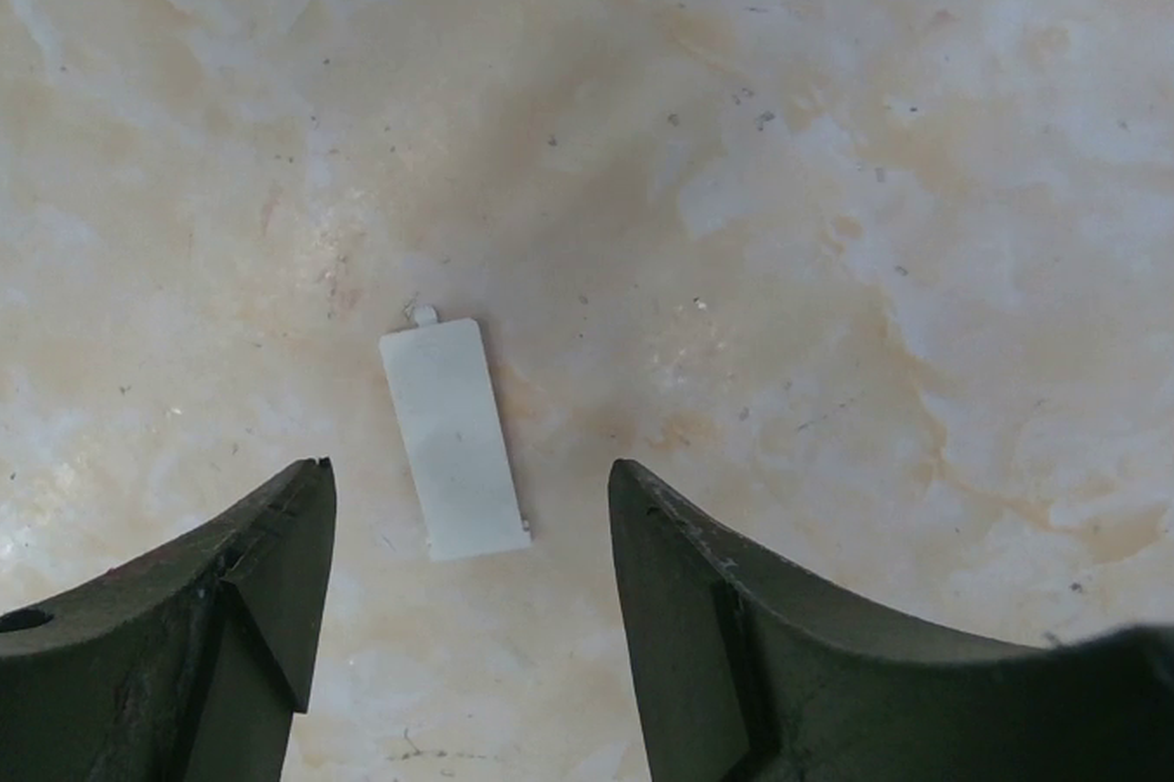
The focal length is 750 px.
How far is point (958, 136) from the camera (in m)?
0.158
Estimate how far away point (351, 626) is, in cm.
20.4
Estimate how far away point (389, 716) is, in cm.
21.3
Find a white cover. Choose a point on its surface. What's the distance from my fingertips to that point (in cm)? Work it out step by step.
Where the fingertips would meet: at (466, 474), depth ~ 14.9 cm
White cover: at (453, 437), depth ~ 18.5 cm
Ahead = object depth - fingertip depth = 18.5 - 14.9 = 3.6 cm
Right of the fingertips ~ -0.4 cm
Down from the fingertips ~ -0.4 cm
Distance = sqrt(ahead**2 + right**2 + down**2) = sqrt(3.6**2 + (-0.4)**2 + (-0.4)**2) = 3.6 cm
